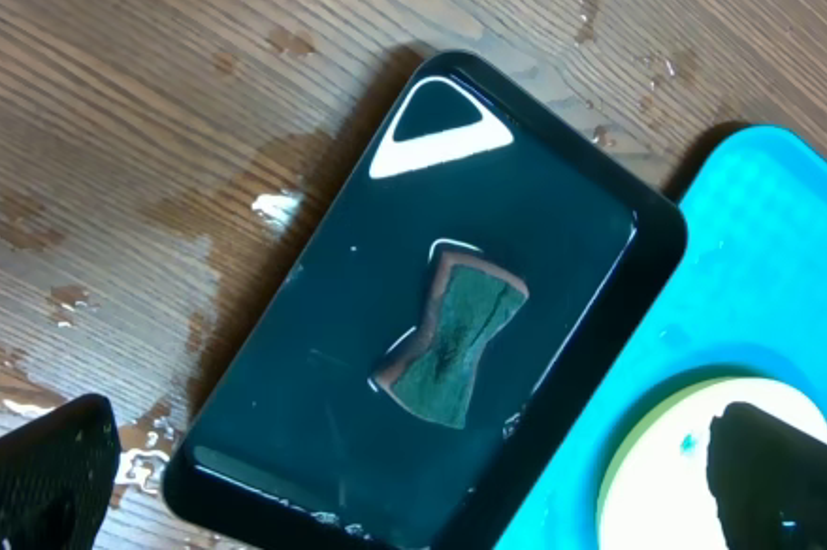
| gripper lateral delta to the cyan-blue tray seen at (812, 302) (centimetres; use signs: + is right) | 27.8 |
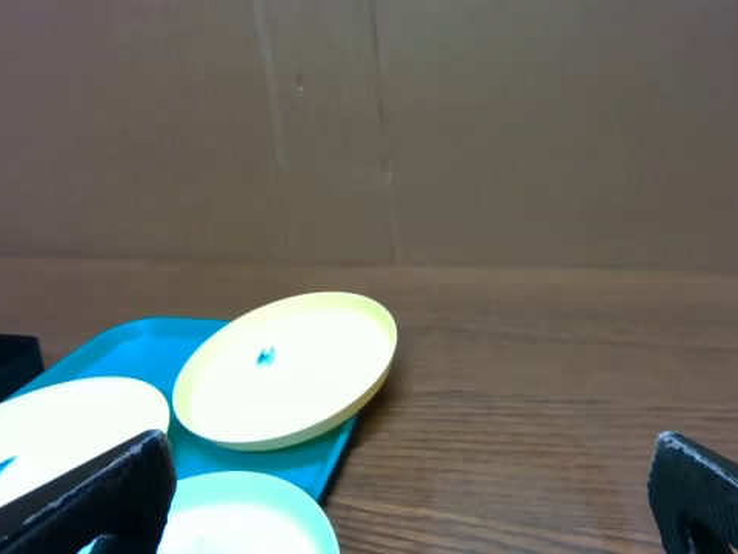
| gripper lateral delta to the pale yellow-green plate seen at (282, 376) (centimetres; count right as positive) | -11.0 |
